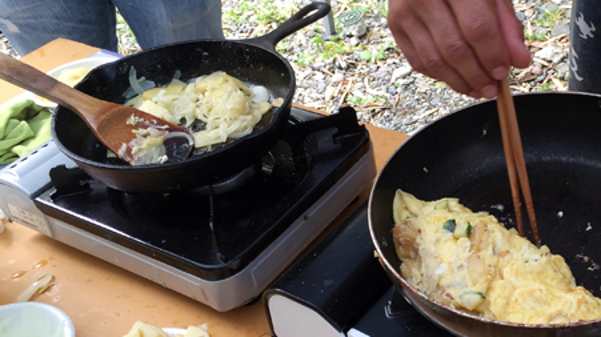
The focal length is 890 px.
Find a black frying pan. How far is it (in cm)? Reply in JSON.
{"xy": [579, 201], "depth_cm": 76.8}
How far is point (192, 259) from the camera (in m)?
0.755
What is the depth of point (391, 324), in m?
0.692
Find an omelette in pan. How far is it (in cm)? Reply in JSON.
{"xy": [487, 265], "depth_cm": 69.6}
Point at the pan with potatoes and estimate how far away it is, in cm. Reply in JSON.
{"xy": [201, 107], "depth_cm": 88.0}
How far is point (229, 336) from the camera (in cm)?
78.2
